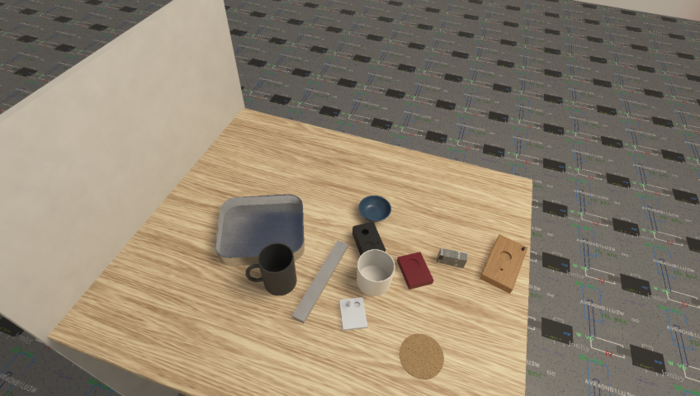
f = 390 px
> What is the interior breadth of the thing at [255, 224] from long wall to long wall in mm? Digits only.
203
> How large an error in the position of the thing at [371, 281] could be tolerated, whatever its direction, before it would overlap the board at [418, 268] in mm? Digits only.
35
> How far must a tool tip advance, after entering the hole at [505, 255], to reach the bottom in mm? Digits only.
7
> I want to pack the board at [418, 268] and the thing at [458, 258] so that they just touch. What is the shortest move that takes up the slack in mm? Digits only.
38
